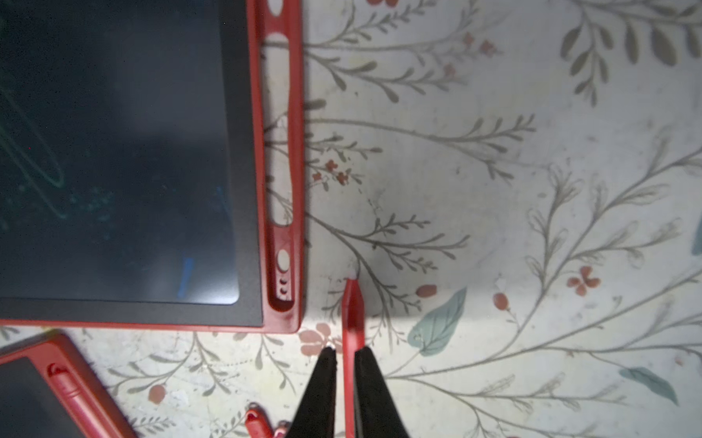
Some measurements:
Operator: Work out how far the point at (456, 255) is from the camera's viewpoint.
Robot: 4.1 inches
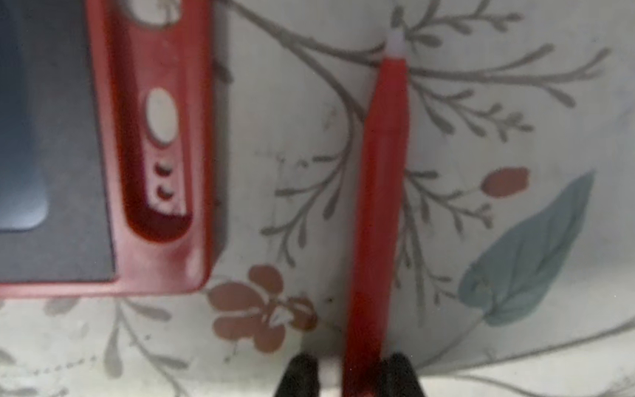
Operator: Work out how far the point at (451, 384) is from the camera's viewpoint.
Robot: 4.2 inches
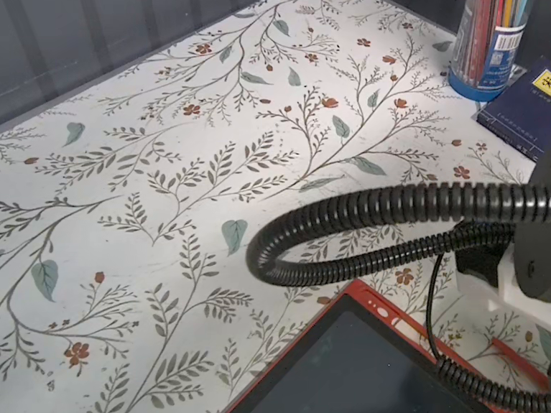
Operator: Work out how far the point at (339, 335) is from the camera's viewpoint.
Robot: 13.1 inches
